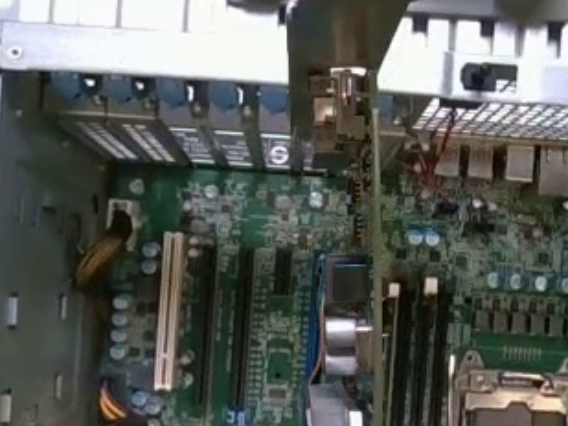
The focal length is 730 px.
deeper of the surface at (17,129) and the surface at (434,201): the surface at (434,201)
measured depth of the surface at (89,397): 0.385 m
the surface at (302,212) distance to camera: 0.406 m
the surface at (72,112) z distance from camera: 0.303 m
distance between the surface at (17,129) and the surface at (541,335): 0.288 m
